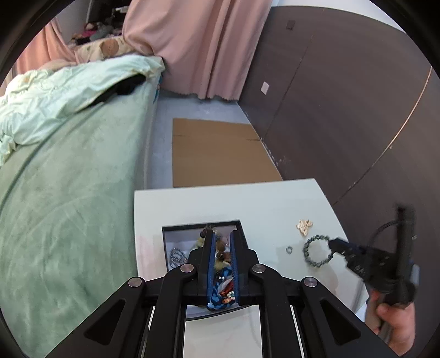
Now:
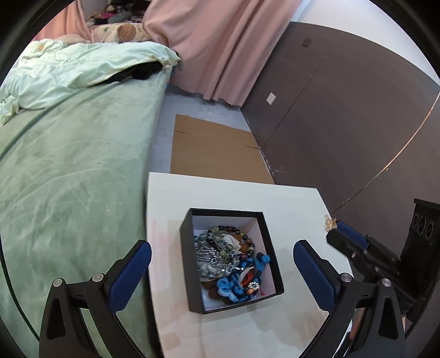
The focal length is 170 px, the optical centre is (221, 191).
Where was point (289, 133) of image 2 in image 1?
[288, 121]
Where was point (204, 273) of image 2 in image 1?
hidden
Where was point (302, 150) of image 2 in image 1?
[302, 136]
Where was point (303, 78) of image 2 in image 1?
[293, 62]
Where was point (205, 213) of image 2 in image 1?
[180, 229]
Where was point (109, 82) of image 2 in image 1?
[95, 104]
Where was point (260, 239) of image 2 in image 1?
hidden
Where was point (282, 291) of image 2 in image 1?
hidden
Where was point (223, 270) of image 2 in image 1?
hidden
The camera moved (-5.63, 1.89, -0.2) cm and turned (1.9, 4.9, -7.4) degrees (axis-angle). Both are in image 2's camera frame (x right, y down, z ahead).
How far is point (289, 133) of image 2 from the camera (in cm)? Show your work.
Same point in image 1: (288, 121)
Lens distortion: too large to triangulate
Depth by eye ~ 100.3 cm
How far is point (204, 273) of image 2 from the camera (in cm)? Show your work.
Same point in image 1: hidden, so can't triangulate
Depth by eye ~ 18.2 cm
